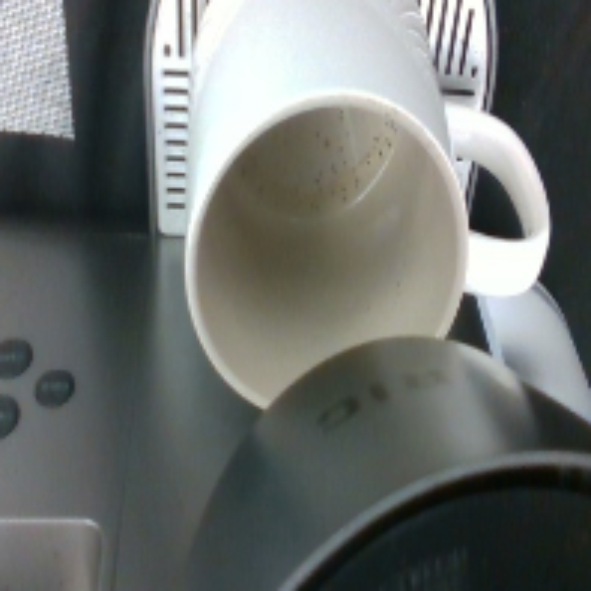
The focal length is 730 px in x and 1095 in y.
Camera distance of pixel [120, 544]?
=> Roughly 0.253 m
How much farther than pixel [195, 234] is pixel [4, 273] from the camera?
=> Roughly 0.092 m
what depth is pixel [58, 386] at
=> Roughly 0.290 m
